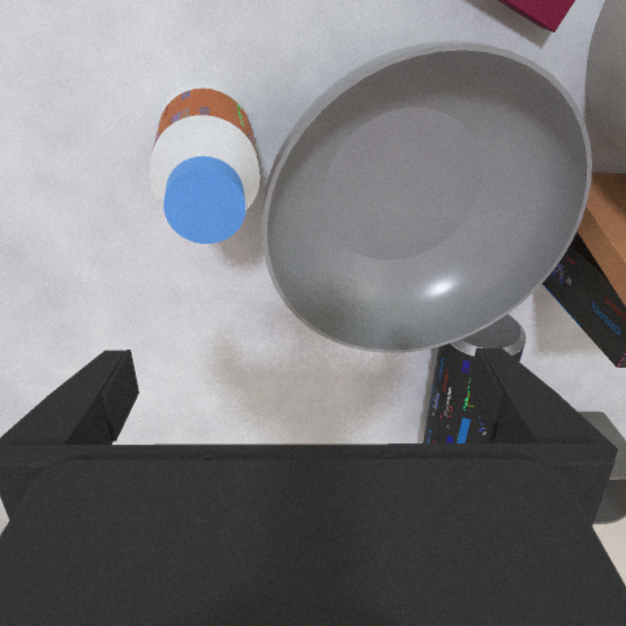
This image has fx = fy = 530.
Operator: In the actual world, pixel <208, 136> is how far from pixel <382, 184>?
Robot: Approx. 126 millimetres.
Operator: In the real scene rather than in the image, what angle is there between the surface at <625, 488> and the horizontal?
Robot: Approx. 90°.
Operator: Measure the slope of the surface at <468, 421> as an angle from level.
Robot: Approx. 22°.
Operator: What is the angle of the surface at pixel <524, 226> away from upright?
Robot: Approx. 43°.
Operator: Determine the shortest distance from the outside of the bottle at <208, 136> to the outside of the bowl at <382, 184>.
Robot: Approx. 8 millimetres.
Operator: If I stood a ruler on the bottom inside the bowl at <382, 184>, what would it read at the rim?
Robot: Approx. 45 millimetres.
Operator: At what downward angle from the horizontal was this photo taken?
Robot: Approx. 52°.
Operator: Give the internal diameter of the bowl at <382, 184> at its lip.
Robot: Approx. 164 millimetres.
